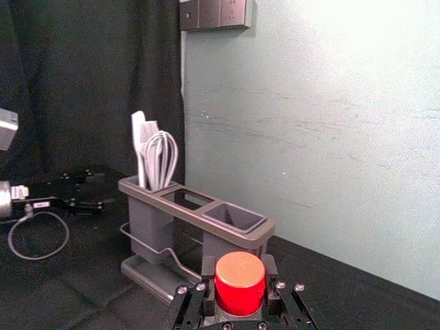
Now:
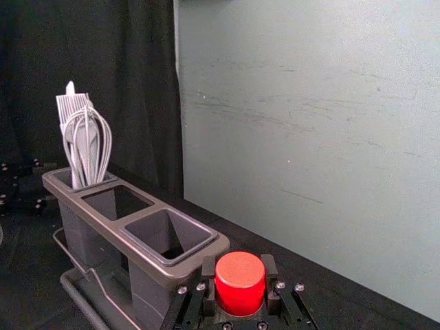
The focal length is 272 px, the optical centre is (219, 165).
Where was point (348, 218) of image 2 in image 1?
[335, 220]
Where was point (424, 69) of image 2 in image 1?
[390, 101]
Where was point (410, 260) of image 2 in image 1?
[384, 253]
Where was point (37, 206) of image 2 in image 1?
[99, 207]
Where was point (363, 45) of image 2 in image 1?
[344, 80]
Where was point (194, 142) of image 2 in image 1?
[196, 156]
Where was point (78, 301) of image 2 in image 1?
[143, 279]
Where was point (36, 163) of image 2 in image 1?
[88, 173]
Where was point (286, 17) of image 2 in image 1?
[281, 54]
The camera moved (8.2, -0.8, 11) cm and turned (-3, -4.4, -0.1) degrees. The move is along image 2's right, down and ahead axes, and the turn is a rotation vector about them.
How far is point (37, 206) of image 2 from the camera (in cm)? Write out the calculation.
Match in image 1: (99, 207)
Lens distortion: small
With the camera's turn undone = (99, 207) rotated by (3, 4.4, 0.1) degrees = (124, 191)
Parallax in x = 124 − 37 = 87 px
Pixels from centre = 124 − 219 = -95 px
Depth = (focal length × move right − pixels from centre × move ahead) ÷ parallax = (272 × 8.2 − (-95) × 11) ÷ 87 = (2230.4 − (-1045)) ÷ 87 = 3275.4 ÷ 87 = 37.6 cm
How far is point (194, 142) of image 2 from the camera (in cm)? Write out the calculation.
Match in image 1: (196, 156)
Lens distortion: small
With the camera's turn undone = (196, 156) rotated by (3, 4.4, 0.1) degrees = (217, 142)
Parallax in x = 217 − 194 = 23 px
Pixels from centre = 217 − 219 = -2 px
Depth = (focal length × move right − pixels from centre × move ahead) ÷ parallax = (272 × 8.2 − (-2) × 11) ÷ 23 = (2230.4 − (-22)) ÷ 23 = 2252.4 ÷ 23 = 97.9 cm
